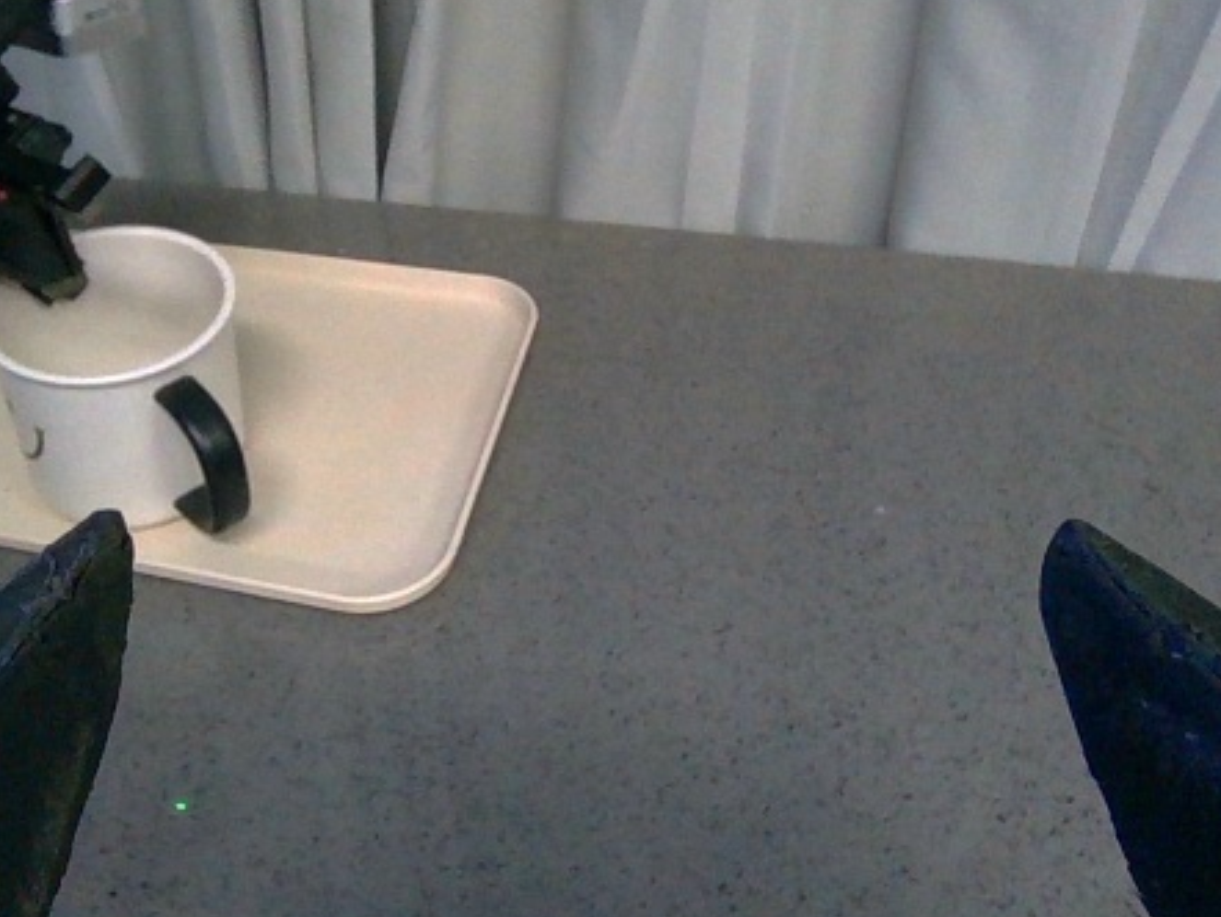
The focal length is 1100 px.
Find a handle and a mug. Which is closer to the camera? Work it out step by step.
Handle: at (216, 504), depth ≈ 40.6 cm
Mug: at (145, 316), depth ≈ 46.5 cm
Compare the depths: 40.6 < 46.5
Answer: handle
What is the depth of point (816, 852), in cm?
32.4
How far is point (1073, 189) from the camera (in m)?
0.559
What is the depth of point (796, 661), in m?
0.383
